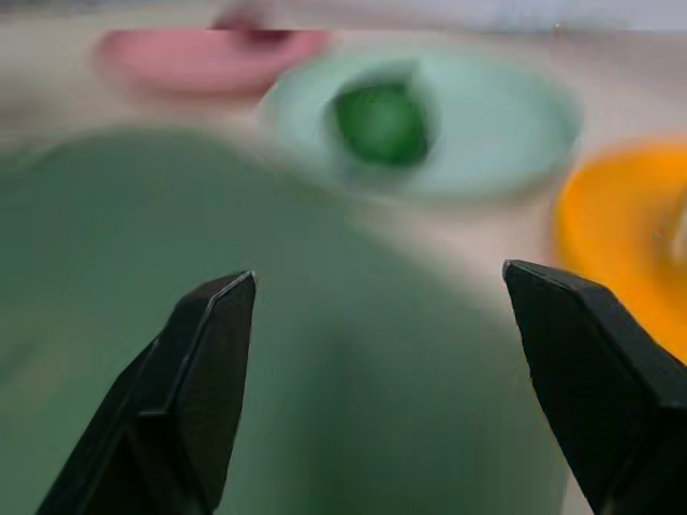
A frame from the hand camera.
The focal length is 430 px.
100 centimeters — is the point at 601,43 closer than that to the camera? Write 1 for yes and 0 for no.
1

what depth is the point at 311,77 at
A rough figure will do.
That's 32 centimeters.

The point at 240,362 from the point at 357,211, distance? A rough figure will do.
Somewhere around 14 centimeters.

